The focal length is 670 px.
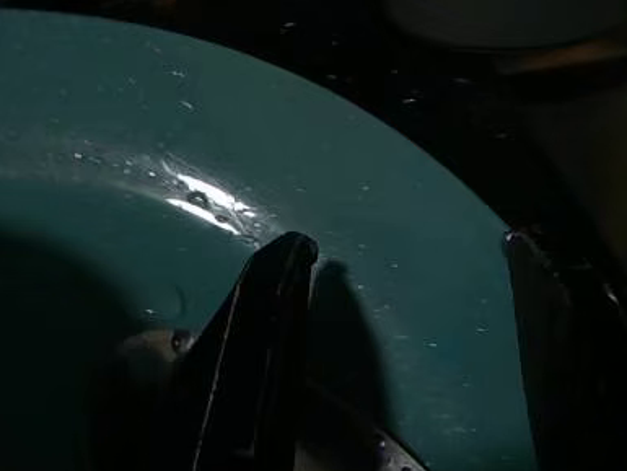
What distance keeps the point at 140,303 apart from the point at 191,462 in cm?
7.6

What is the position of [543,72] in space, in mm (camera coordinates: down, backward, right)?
(-70, -273, 98)

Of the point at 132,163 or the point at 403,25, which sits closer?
the point at 132,163

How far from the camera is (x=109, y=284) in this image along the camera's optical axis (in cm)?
14.2

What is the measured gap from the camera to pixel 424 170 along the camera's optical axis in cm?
14.0

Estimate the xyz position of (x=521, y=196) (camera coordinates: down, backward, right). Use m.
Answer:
(-0.012, -0.191, 0.061)

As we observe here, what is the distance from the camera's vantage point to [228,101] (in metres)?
0.15

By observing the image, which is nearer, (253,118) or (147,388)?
(147,388)

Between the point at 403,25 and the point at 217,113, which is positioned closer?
the point at 217,113

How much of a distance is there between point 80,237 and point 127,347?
1.25 inches

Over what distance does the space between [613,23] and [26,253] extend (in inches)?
8.75

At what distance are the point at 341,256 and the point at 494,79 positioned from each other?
14.2 centimetres

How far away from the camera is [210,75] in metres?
0.15

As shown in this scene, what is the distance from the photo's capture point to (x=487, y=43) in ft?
0.81

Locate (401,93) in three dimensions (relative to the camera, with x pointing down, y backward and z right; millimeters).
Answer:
(-54, -249, 34)

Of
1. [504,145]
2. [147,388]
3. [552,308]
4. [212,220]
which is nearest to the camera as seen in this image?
[552,308]

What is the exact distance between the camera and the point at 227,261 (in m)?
0.14

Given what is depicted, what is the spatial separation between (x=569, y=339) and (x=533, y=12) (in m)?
0.19

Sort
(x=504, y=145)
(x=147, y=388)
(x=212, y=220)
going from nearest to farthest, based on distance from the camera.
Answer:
1. (x=147, y=388)
2. (x=212, y=220)
3. (x=504, y=145)

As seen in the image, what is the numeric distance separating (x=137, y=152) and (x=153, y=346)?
49 millimetres

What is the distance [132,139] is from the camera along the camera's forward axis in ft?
0.50

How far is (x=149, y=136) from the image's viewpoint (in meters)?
0.15

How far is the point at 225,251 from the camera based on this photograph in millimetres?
143
